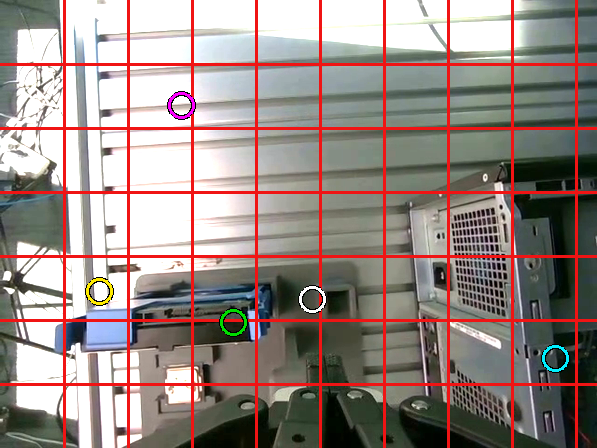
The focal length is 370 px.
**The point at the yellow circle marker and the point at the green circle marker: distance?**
Around 22.2 centimetres

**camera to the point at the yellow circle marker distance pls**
Around 36.6 centimetres

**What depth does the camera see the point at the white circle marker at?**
Around 36.7 centimetres

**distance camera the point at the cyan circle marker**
Around 20.0 centimetres

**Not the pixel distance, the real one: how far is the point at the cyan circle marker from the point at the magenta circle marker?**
Around 37.5 centimetres

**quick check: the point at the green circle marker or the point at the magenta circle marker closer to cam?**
The point at the green circle marker

